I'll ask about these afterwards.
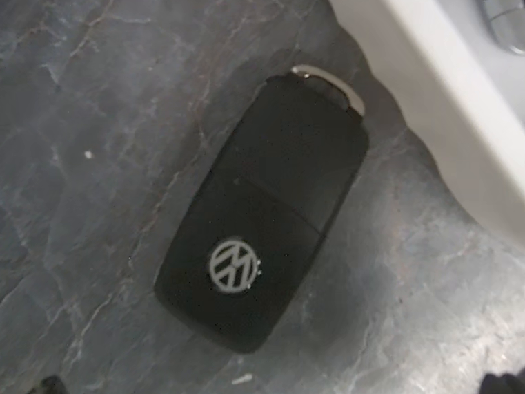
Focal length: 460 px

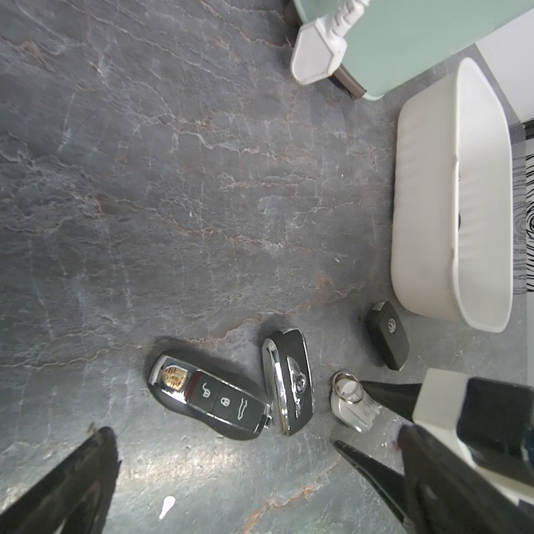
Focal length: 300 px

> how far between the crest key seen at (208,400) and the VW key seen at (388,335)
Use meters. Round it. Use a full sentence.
The straight-line distance between the crest key seen at (208,400) and the VW key seen at (388,335) is 0.18 m.
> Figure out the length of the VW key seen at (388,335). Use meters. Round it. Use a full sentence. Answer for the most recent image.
The span of the VW key seen at (388,335) along its longest direction is 0.06 m.
